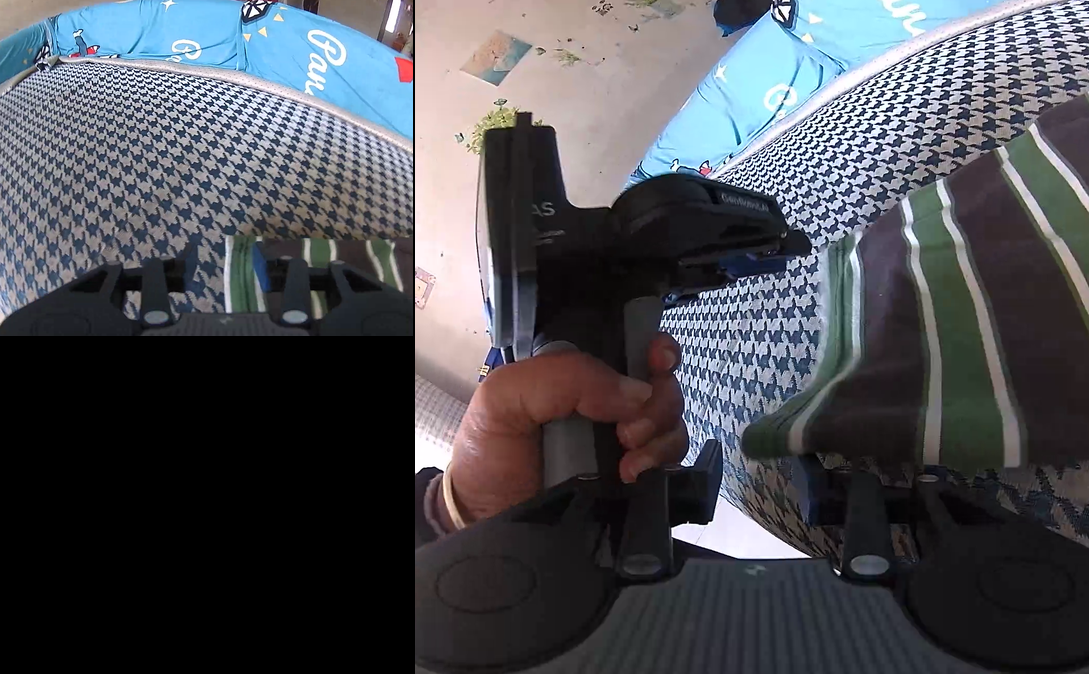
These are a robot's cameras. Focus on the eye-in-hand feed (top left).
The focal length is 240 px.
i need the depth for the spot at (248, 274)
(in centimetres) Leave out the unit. 17.2
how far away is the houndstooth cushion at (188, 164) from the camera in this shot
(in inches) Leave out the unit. 10.6
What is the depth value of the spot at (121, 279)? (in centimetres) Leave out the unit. 8.2
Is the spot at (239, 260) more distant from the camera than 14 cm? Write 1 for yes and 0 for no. 1
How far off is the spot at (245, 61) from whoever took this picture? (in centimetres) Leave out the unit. 42.3
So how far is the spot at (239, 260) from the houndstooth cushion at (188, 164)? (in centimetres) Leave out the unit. 12.7
